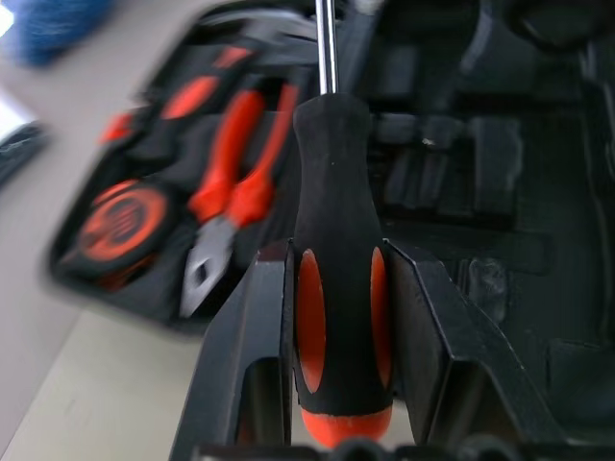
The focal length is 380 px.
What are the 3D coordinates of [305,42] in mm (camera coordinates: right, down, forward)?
(-1, -131, 260)

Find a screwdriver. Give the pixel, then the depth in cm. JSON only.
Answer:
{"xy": [331, 210], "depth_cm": 8.9}

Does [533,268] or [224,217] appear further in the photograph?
[224,217]

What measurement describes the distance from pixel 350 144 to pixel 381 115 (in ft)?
0.409

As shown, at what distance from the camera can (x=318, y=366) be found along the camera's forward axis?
82 millimetres

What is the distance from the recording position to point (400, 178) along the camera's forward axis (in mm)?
185

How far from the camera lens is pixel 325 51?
0.112 m

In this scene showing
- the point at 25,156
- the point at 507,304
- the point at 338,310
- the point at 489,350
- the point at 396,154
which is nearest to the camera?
the point at 489,350

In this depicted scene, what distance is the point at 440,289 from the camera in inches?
2.71

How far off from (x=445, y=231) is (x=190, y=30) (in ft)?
0.839

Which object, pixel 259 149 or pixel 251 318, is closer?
pixel 251 318

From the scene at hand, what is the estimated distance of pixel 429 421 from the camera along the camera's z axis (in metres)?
0.064

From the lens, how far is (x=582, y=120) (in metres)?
0.180

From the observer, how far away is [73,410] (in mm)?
193

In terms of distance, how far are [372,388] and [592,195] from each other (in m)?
0.145

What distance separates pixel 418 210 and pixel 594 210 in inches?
2.83

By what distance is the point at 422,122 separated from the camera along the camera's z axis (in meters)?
0.196

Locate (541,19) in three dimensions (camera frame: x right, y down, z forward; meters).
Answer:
(0.133, -0.121, 0.212)
